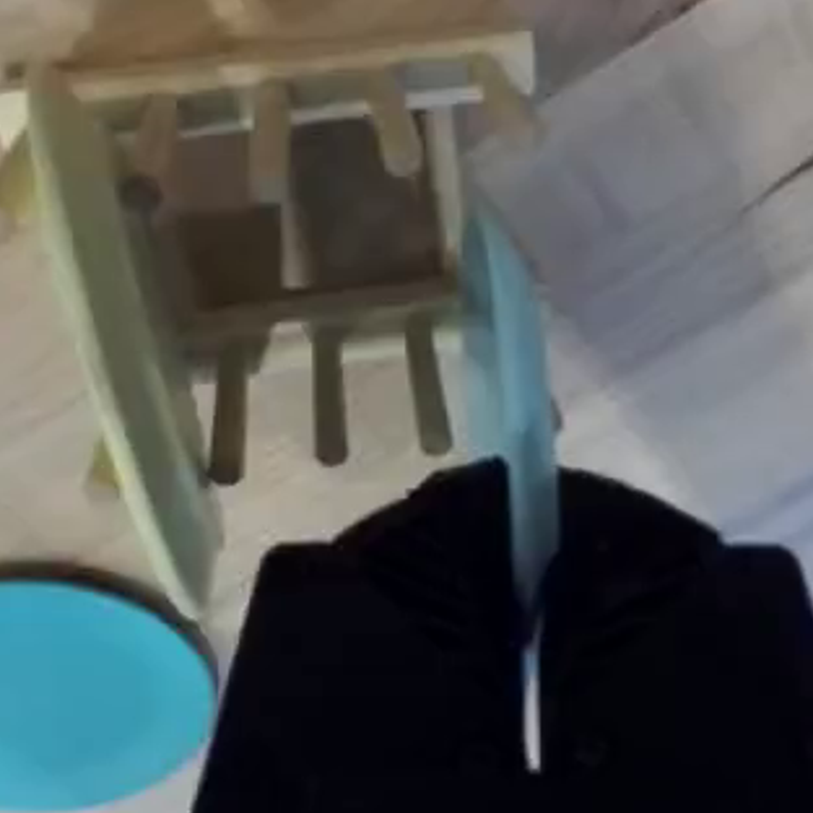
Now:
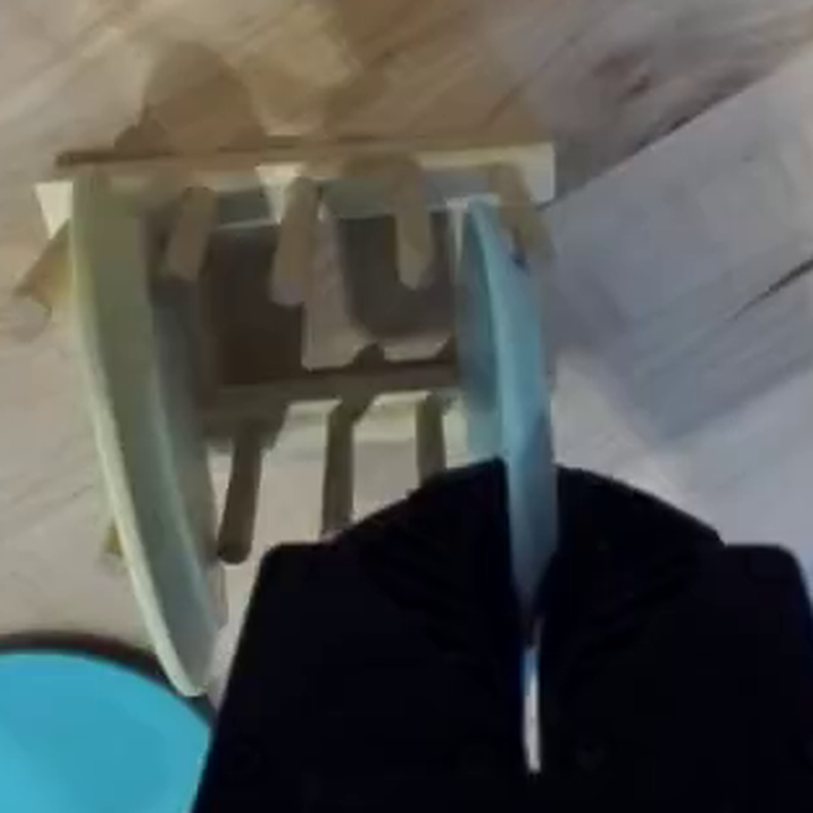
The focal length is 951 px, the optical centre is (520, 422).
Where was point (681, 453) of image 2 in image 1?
[680, 361]
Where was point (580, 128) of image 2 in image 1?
[579, 16]
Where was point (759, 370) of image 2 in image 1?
[760, 272]
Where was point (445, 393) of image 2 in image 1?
[435, 305]
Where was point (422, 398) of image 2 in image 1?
[410, 311]
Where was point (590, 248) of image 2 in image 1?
[591, 141]
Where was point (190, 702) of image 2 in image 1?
[186, 632]
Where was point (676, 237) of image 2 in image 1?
[679, 130]
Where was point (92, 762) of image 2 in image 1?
[76, 697]
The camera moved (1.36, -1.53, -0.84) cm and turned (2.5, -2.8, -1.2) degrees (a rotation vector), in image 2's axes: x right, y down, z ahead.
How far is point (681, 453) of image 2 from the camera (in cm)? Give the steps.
Same point in image 1: (680, 361)
Lens distortion: small
Without the rotation = (680, 361) rotated by (-2.5, 2.8, 1.2) degrees = (729, 406)
Disparity in x = 729 - 681 = 48 px
Pixels from centre = 729 - 520 = 209 px
Depth = (focal length * move right - pixels from centre * move ahead) / disparity = (951 * 1.36 - 209 * (-0.84)) / 48 = (1293.36 - (-175.56)) / 48 = 1468.92 / 48 = 30.6 cm
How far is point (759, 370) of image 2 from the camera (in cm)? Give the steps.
Same point in image 1: (760, 272)
Lens distortion: small
Without the rotation = (760, 272) rotated by (-2.5, 2.8, 1.2) degrees = (811, 318)
Disparity in x = 811 - 759 = 52 px
Pixels from centre = 811 - 520 = 291 px
Depth = (focal length * move right - pixels from centre * move ahead) / disparity = (951 * 1.36 - 291 * (-0.84)) / 52 = (1293.36 - (-244.44)) / 52 = 1537.8 / 52 = 29.6 cm
